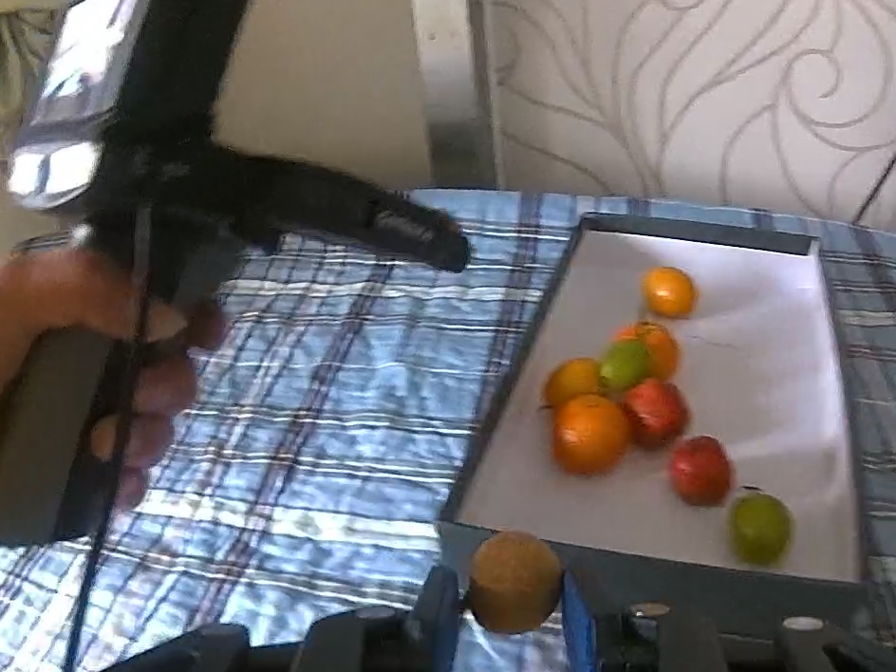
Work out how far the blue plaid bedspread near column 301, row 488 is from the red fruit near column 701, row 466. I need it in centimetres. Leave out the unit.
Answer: 20.0
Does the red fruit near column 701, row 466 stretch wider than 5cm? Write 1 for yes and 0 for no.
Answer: 0
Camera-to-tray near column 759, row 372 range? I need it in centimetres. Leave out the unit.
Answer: 39.8
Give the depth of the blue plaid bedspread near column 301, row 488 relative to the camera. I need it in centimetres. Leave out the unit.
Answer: 35.4
